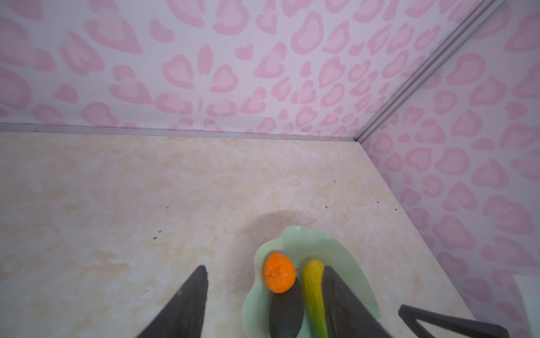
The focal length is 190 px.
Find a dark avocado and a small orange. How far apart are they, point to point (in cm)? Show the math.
Dark avocado: at (287, 302), depth ~ 27.9 cm
Small orange: at (280, 273), depth ~ 27.9 cm
Offset in the image plane ~ 4.1 cm
Depth offset = 27.9 - 27.9 = 0.0 cm
Total distance = sqrt(offset in the image plane**2 + depth offset**2) = sqrt(4.1**2 + 0.0**2) = 4.1 cm
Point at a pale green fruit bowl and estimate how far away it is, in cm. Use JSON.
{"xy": [304, 244], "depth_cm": 34.7}
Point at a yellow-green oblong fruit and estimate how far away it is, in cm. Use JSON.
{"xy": [312, 272], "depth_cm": 32.1}
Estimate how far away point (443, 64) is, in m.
0.53
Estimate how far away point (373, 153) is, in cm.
72.3
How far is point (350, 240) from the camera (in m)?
0.44
